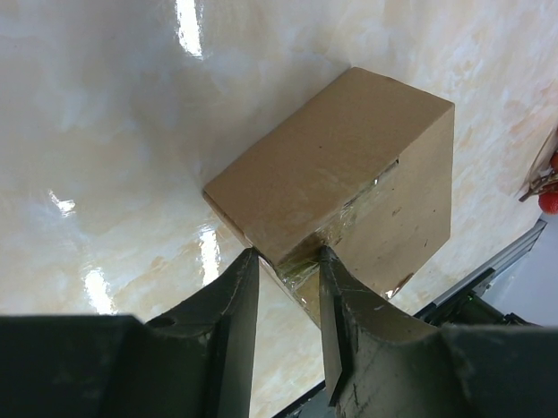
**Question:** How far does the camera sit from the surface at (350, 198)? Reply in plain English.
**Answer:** Roughly 135 mm.

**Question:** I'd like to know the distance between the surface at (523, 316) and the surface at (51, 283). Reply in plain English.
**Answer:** Somewhere around 1003 mm.

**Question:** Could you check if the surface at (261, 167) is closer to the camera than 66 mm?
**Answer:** nope

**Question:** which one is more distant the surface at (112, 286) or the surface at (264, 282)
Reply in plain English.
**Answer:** The surface at (264, 282) is more distant.

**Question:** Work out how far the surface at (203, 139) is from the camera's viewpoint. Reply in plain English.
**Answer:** 153 mm.

